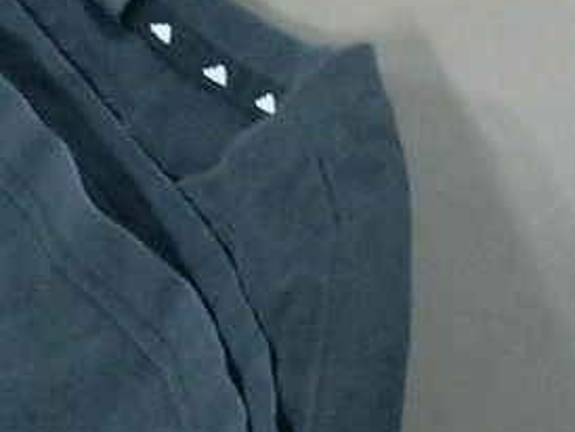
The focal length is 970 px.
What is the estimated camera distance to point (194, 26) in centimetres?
26.8

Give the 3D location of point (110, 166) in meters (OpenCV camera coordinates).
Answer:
(-0.049, -0.014, 0.266)

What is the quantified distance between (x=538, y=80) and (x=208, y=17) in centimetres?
8.7

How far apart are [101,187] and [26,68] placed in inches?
1.81

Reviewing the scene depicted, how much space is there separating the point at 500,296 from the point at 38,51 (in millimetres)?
147

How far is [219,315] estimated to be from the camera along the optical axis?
0.818 ft

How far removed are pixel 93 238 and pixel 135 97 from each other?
0.043 m

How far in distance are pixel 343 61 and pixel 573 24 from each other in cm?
5.5

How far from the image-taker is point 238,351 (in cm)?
24.4

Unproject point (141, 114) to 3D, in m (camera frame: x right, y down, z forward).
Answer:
(-0.041, -0.029, 0.271)

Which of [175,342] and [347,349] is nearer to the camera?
[347,349]

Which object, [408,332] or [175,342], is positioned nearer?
[408,332]

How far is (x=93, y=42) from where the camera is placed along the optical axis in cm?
28.0

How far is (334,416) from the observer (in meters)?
0.222

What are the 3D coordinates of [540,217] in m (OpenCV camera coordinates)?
(0.059, 0.001, 0.238)

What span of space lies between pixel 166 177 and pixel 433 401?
91 mm

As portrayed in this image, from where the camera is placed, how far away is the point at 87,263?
25.9cm

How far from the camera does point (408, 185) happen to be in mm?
237

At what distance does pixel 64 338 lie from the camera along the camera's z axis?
0.845ft

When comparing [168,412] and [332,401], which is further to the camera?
[168,412]

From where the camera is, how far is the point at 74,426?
254 mm
